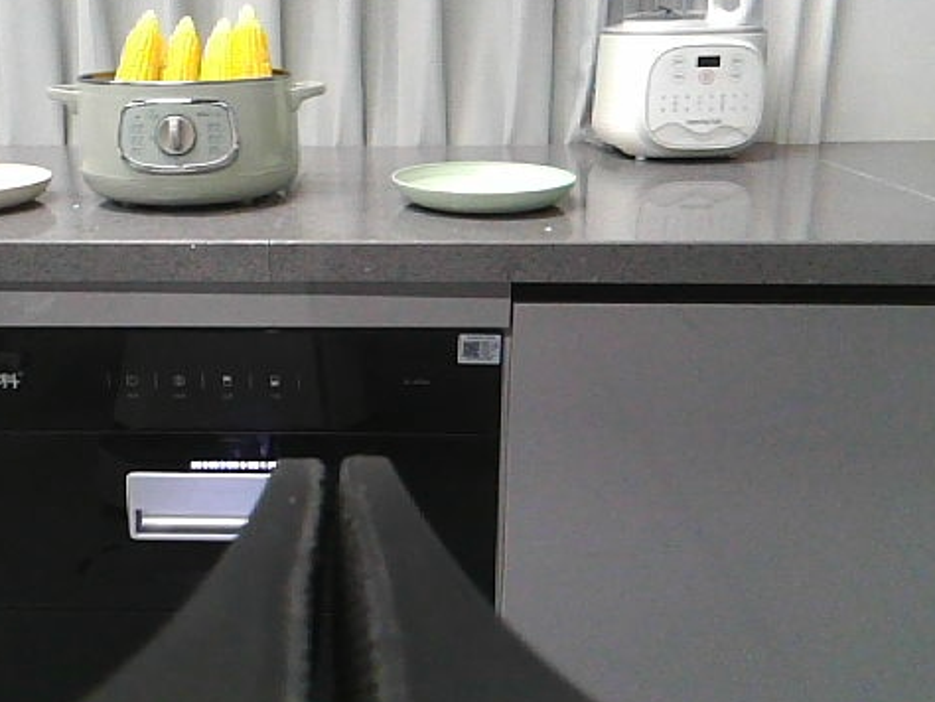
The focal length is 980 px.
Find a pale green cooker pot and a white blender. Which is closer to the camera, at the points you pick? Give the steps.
Pale green cooker pot: at (180, 140), depth ≈ 98.5 cm
White blender: at (683, 24), depth ≈ 128.8 cm
Depths: 98.5 < 128.8
Answer: pale green cooker pot
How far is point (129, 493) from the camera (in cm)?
101.1
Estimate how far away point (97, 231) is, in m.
0.964
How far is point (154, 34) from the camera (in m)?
1.149
